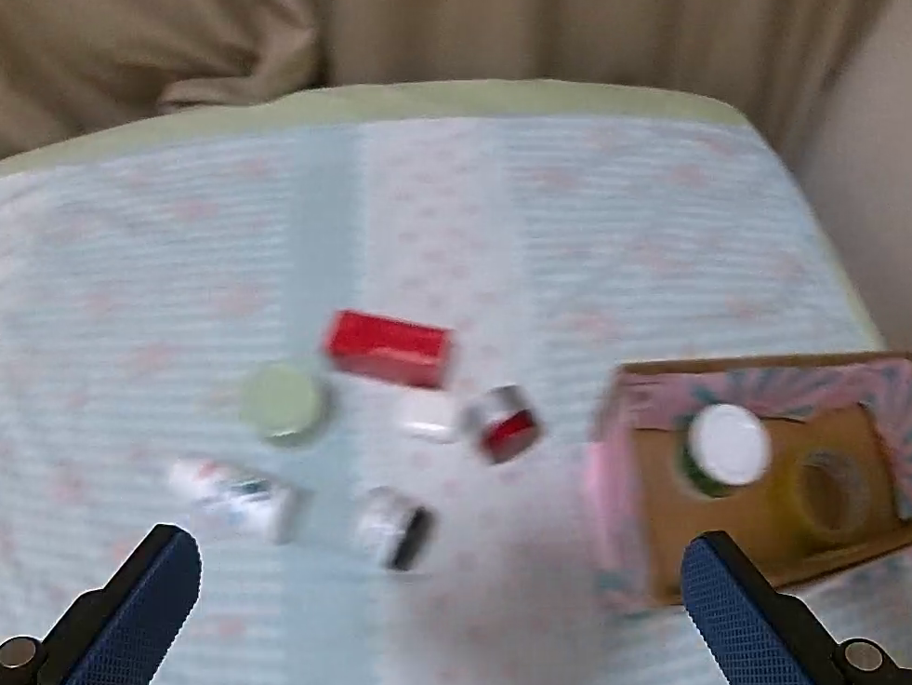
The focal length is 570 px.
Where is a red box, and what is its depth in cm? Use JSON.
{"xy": [383, 348], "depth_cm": 47.8}
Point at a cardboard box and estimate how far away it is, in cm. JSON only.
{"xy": [868, 402], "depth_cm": 45.1}
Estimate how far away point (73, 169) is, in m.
0.66
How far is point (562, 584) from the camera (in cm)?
41.8
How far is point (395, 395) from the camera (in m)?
0.50
